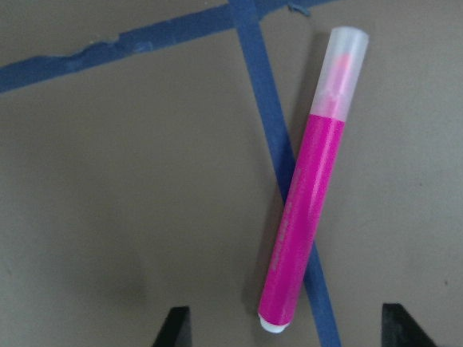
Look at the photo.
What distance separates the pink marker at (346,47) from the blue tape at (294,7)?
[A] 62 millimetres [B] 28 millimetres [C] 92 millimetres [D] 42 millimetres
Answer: [B]
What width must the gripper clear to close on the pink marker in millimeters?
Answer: 15 millimetres
